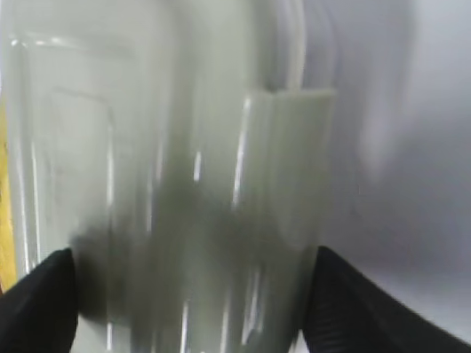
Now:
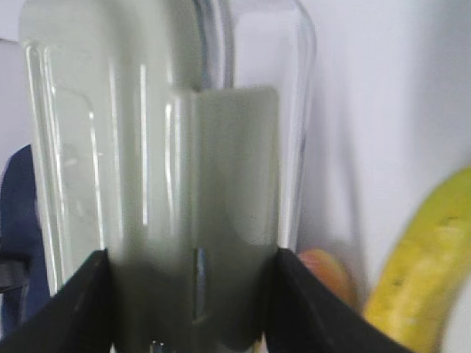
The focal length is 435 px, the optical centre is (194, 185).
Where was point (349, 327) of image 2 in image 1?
on the gripper
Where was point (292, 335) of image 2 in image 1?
on the gripper
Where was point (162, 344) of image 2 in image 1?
moved
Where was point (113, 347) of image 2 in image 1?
on the gripper
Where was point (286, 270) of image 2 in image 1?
on the gripper
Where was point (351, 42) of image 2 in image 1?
out of view
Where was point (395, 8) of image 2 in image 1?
out of view
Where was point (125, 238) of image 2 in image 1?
moved
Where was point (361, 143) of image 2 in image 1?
out of view
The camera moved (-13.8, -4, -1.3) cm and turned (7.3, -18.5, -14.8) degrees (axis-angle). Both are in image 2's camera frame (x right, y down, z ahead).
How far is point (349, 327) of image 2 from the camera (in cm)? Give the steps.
Match in image 1: it moves with the camera, so can't triangulate
Depth by eye ≈ 7.9 cm
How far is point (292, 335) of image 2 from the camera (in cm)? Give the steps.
Match in image 1: it moves with the camera, so can't triangulate
Depth by eye ≈ 8.9 cm
